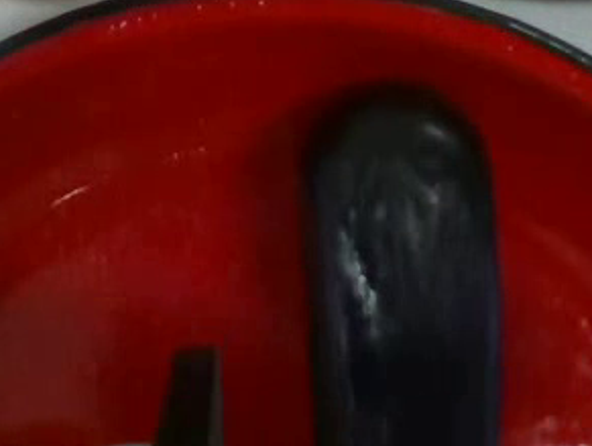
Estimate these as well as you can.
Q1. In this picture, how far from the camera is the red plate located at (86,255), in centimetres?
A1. 25.9

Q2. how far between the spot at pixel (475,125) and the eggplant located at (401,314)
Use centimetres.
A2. 4.3

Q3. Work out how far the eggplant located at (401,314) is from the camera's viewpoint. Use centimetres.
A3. 23.0

